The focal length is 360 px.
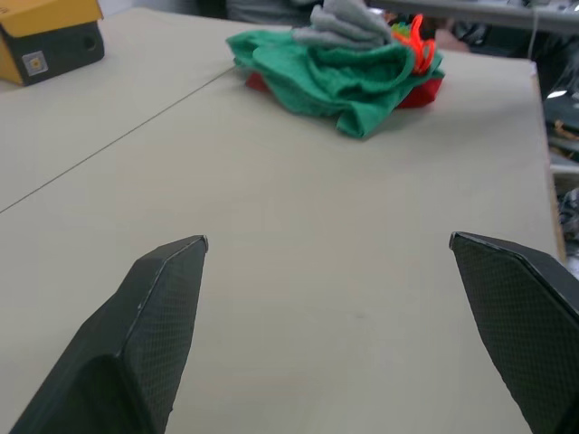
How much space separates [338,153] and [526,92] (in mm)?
300

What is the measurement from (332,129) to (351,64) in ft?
0.294

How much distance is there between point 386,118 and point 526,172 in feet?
0.482

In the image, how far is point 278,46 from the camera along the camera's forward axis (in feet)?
1.455

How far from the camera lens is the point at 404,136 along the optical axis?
36.2 centimetres

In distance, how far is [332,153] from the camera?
0.337 metres

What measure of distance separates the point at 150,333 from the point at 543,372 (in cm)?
7.2

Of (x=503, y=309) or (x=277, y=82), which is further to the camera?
(x=277, y=82)

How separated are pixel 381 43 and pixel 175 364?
41.2cm

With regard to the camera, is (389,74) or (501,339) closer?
(501,339)

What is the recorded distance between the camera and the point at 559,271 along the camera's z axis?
6.8 cm

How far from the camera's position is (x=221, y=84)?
1.525 feet

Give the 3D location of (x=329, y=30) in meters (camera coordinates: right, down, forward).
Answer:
(0.049, -0.213, 0.404)

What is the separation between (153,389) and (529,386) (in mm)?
71

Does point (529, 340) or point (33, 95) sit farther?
point (33, 95)

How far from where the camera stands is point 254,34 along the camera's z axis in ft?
1.522

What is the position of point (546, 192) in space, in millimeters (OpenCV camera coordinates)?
(221, -21, 297)

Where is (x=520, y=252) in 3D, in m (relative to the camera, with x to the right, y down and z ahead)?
(0.049, 0.008, 0.074)

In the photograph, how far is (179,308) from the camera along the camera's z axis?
0.247 ft

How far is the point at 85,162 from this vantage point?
322mm

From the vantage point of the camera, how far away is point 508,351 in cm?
7.4
